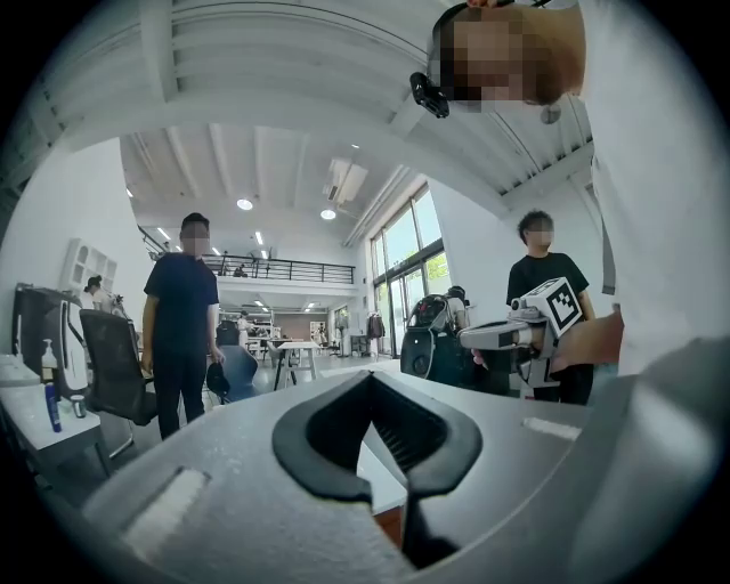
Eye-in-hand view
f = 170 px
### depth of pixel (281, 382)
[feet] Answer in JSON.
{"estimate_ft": 8.9}

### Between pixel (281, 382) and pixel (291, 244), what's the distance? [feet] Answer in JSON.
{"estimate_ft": 17.7}

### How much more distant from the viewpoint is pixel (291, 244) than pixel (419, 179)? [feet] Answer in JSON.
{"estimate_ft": 8.9}

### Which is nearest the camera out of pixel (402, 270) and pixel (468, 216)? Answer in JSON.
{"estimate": "pixel (468, 216)"}

